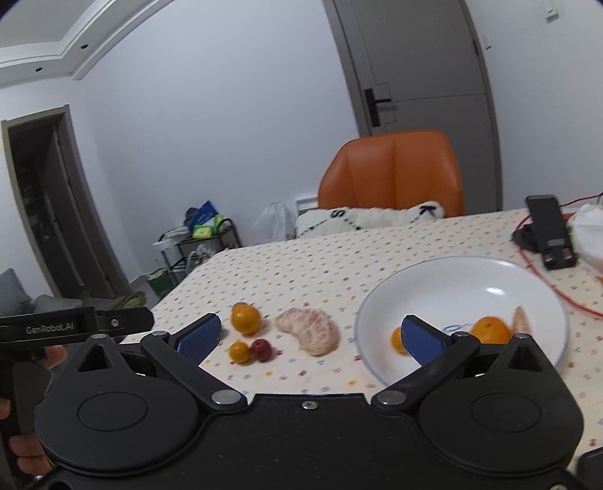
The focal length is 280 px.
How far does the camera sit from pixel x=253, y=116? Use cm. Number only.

167.4

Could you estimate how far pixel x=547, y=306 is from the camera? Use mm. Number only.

194

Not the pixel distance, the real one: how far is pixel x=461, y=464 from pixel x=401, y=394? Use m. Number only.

0.025

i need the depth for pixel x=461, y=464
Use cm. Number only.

3.3

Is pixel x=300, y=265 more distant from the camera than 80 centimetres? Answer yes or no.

no

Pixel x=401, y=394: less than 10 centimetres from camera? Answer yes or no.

yes

